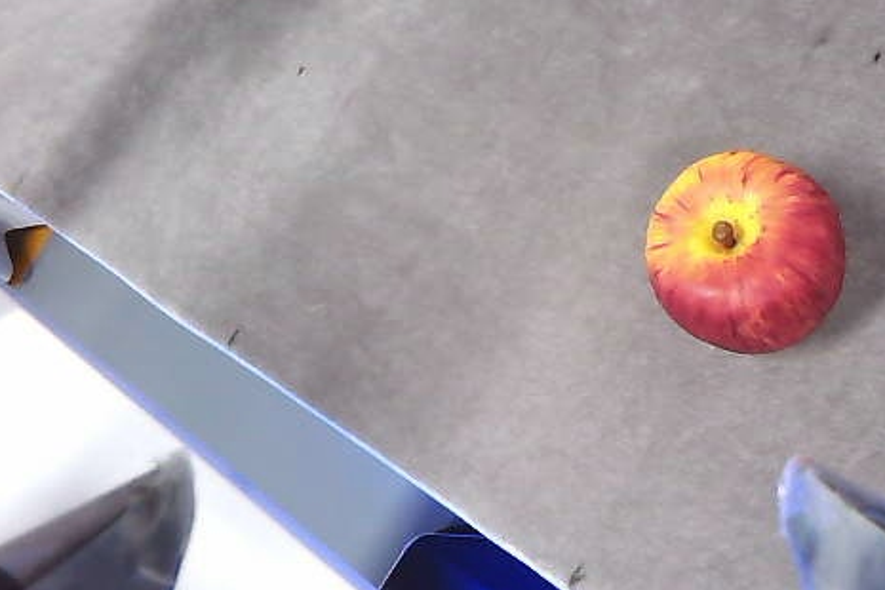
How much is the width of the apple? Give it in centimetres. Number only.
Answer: 6.6
